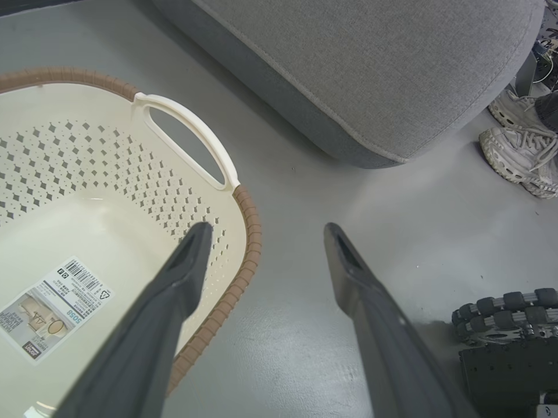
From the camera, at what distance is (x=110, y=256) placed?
0.938 feet

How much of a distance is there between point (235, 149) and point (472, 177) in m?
0.608

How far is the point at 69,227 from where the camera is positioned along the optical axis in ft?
0.920

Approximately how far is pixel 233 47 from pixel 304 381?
44.6cm

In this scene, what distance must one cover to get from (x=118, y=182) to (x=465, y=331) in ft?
1.607

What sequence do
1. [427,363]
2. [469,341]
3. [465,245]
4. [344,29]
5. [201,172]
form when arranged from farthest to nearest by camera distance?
[465,245], [469,341], [344,29], [201,172], [427,363]

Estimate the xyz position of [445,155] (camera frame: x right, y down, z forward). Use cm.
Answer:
(40.6, -13.1, 70.5)

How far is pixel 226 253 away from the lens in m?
0.237

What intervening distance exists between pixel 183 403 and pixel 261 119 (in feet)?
1.374

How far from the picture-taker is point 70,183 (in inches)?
10.93

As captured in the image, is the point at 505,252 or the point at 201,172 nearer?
the point at 201,172

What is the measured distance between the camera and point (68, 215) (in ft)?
0.930

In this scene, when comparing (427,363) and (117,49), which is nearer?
(427,363)

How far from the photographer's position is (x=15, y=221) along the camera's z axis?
251mm

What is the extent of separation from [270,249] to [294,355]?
0.133 m

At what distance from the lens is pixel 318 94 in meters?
0.380

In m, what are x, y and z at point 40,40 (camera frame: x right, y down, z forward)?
(-0.340, -0.243, 0.378)

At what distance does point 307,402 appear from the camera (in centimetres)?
30.1

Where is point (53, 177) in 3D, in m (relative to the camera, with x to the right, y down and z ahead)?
(-0.219, -0.031, 0.260)

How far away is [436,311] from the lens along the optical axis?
0.448 meters

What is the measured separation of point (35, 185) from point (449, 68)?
43.0cm

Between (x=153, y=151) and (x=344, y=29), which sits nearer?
(x=153, y=151)

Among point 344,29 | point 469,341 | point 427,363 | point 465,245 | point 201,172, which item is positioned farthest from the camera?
point 465,245
